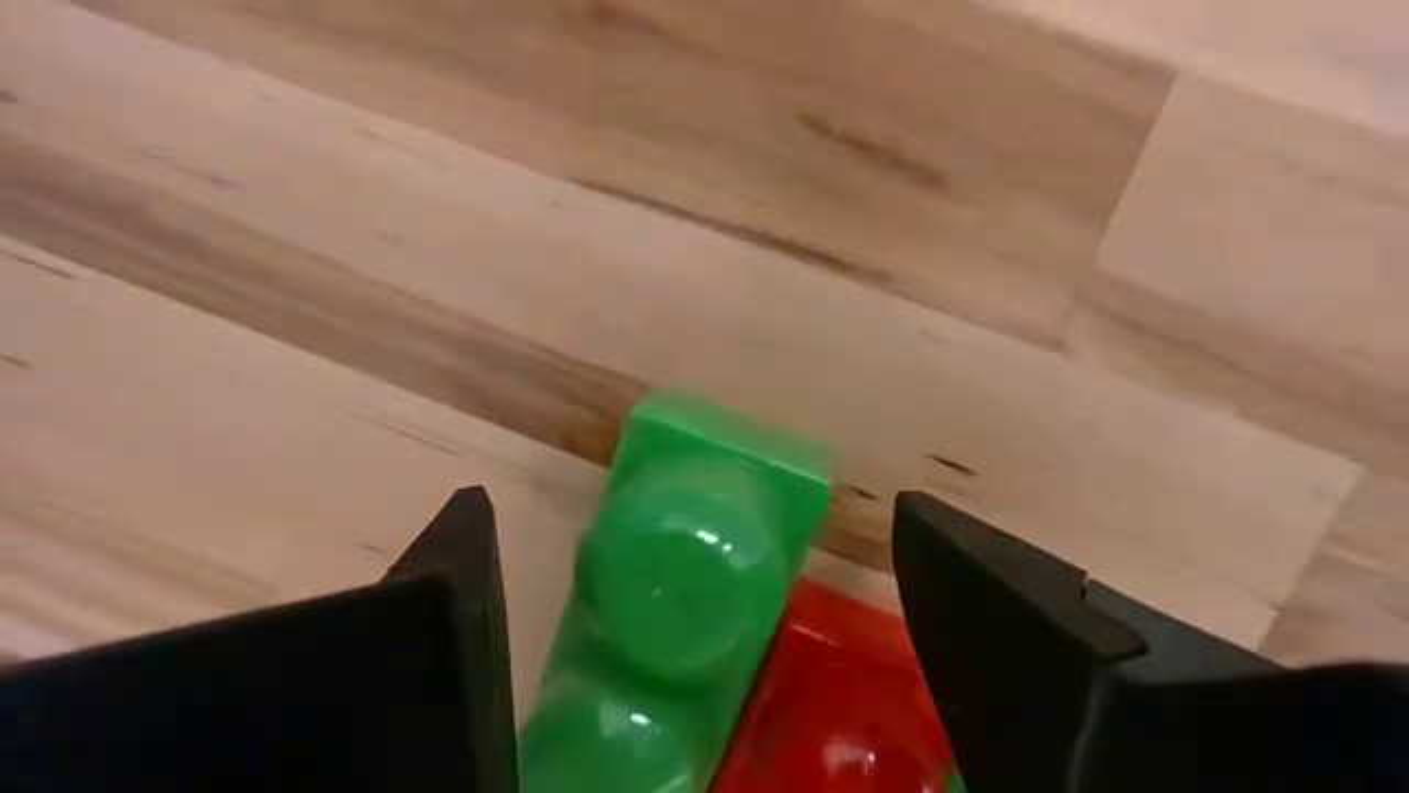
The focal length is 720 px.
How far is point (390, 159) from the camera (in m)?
0.119
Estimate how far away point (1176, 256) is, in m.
0.105
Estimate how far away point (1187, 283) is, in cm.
10.6
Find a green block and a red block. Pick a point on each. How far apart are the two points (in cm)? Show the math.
Green block: at (692, 551), depth ≈ 8.6 cm
Red block: at (839, 734), depth ≈ 9.9 cm
Difference in the image plane ≈ 3.5 cm
Depth difference = 9.9 - 8.6 = 1.3 cm
Total distance = sqrt(difference in the image plane^2 + depth difference^2) = sqrt(3.5^2 + 1.3^2) = 3.7 cm
